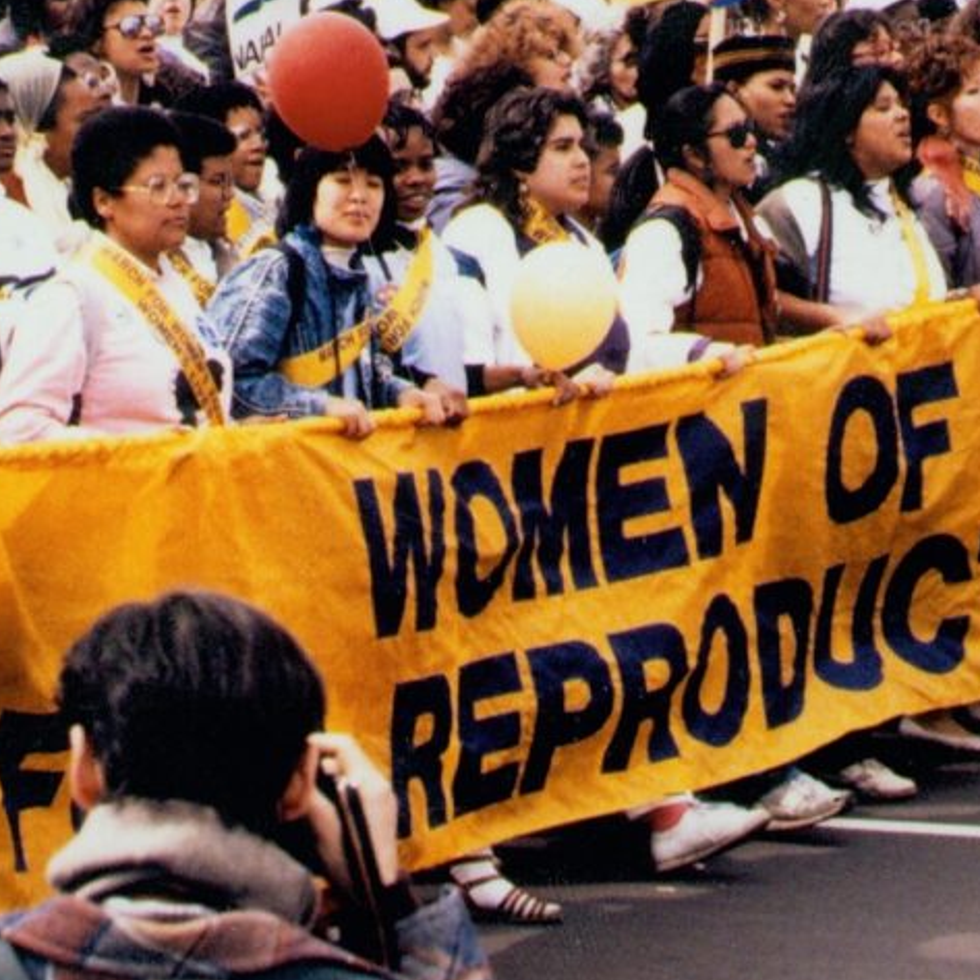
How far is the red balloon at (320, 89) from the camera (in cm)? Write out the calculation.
Edge pixels: (327, 10), (327, 151)
Real span ~ 28.6 cm
Apparent span = 151 - 10 = 141 px
Focal length ~ 3700 px
Distance = focal length * real span / apparent span = 3700 * 28.6 / 141 = 750.5 cm
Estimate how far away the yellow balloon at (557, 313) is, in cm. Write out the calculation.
Edge pixels: (566, 238), (566, 372)
Real span ~ 28.5 cm
Apparent span = 372 - 238 = 134 px
Distance = focal length * real span / apparent span = 3700 * 28.5 / 134 = 786.9 cm
